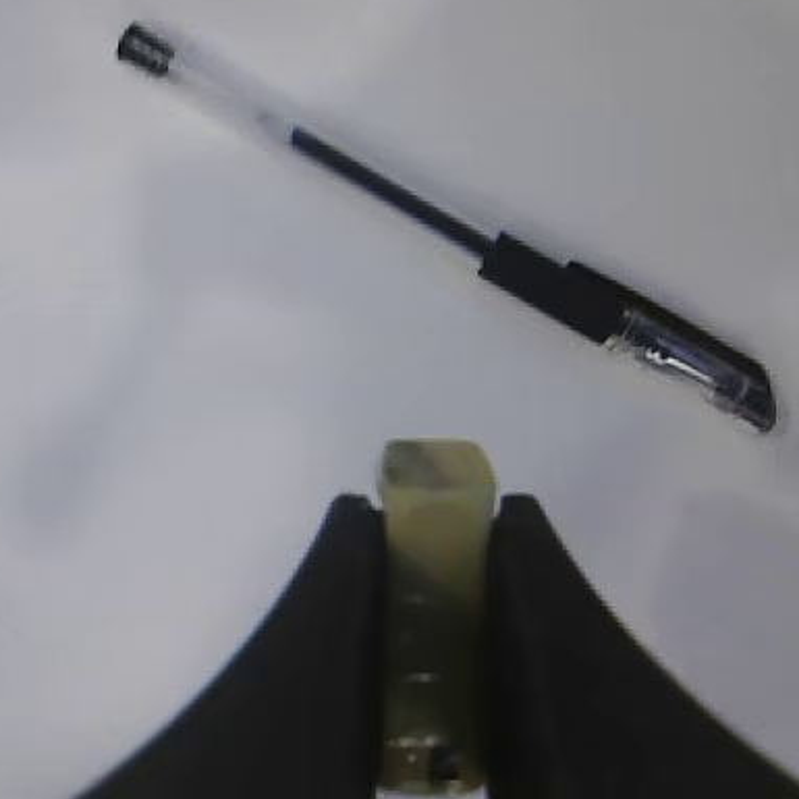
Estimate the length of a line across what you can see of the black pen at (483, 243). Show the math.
True size ≈ 15.1 cm
Opposite edges: (120, 43), (776, 406)
Size in pixels = √((776 - 120)² + (406 - 43)²) = 750 px
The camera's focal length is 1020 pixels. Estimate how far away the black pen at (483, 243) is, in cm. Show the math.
Distance from the camera = focal length · true size / size in pixels = 1020 · 15.1 / 750 = 20.5 cm
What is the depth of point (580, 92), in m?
0.212
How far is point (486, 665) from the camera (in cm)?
10.4
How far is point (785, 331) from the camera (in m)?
0.216
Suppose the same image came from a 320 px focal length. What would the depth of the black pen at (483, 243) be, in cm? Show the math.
Distance from the camera = focal length · true size / size in pixels = 320 · 15.1 / 750 = 6.4 cm
